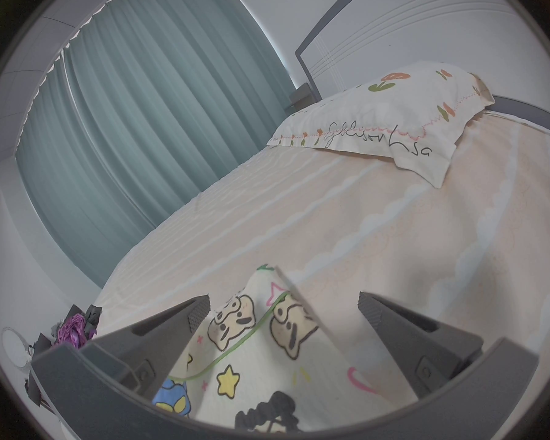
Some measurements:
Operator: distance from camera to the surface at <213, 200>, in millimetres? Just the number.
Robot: 528
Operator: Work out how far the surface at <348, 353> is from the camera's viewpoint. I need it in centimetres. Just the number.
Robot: 6.0
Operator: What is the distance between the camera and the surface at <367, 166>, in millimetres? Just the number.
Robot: 187
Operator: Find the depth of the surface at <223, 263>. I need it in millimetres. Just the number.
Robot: 195
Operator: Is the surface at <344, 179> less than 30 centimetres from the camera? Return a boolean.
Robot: True
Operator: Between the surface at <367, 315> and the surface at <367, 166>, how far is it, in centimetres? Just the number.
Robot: 18.6
